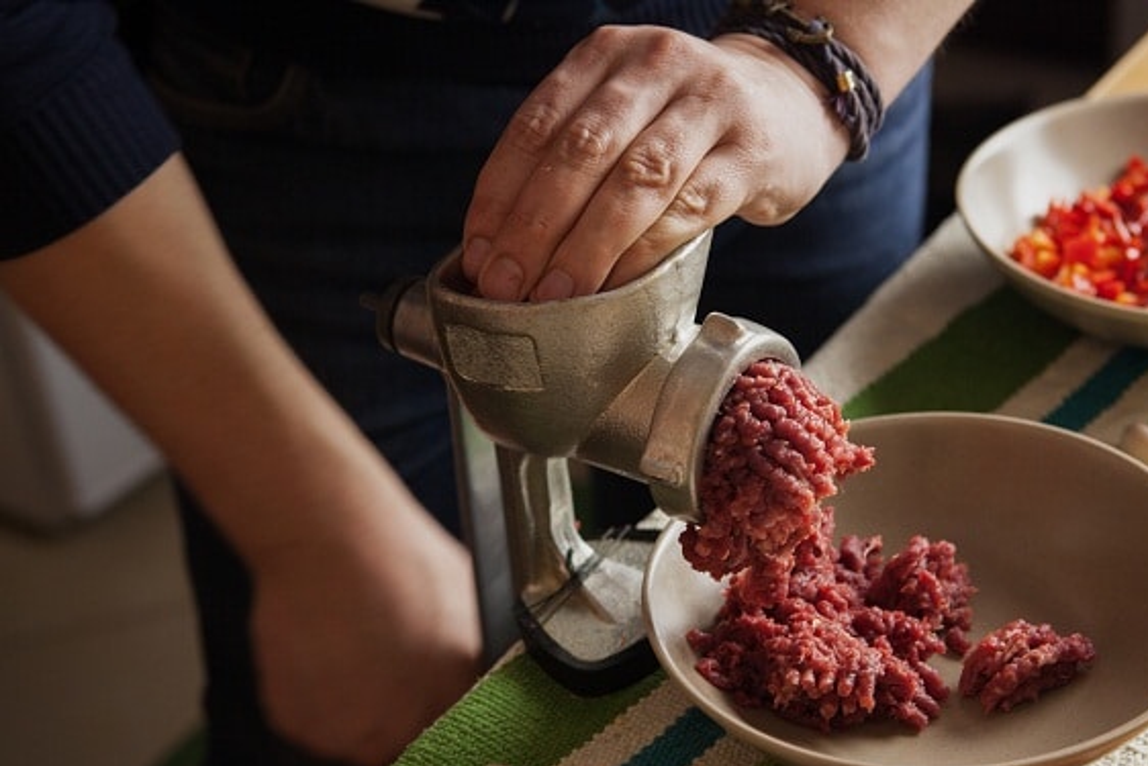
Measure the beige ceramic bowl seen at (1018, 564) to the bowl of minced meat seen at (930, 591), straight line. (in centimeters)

5.1

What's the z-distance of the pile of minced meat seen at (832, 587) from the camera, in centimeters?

86.6

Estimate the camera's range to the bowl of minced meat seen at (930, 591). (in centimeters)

87.6

